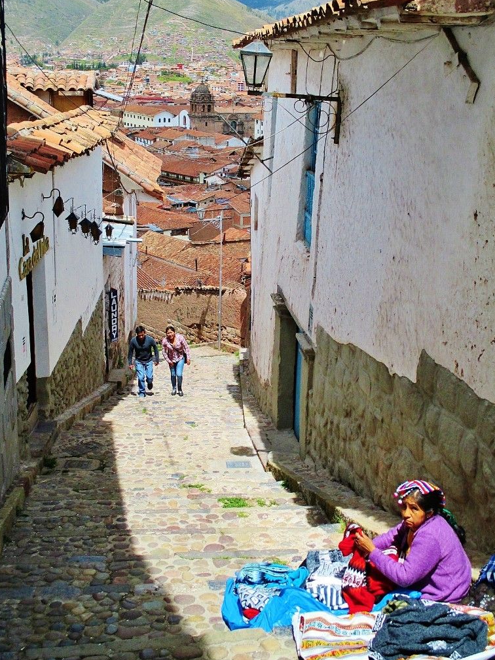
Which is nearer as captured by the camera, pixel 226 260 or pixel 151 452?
pixel 151 452

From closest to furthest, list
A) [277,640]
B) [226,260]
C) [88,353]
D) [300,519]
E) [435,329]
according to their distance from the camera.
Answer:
[277,640]
[435,329]
[300,519]
[88,353]
[226,260]

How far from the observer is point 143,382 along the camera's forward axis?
14770mm

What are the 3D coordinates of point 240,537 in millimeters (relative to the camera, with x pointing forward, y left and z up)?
(6462, 56, -1675)

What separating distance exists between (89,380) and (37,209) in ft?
17.7

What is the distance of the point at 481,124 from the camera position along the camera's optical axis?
181 inches

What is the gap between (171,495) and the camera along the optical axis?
8153mm

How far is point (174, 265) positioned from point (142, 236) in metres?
10.3

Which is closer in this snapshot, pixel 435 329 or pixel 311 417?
pixel 435 329

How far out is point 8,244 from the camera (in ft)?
24.3

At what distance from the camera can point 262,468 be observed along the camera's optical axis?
10.1 m

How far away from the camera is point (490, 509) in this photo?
462 cm

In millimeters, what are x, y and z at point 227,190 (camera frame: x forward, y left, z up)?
(69331, 1730, 12113)

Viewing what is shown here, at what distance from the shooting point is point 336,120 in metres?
7.92

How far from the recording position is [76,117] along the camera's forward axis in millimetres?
13308

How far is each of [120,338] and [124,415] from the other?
258 inches

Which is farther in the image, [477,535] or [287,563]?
[287,563]

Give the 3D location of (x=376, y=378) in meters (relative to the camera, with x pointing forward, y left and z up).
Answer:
(6.55, -1.06, -0.39)

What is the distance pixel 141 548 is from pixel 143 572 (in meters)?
0.52

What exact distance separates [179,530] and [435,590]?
118 inches

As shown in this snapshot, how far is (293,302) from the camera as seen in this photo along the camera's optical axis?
422 inches

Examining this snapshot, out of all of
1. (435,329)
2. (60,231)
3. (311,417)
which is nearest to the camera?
(435,329)

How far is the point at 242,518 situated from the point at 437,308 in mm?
2995
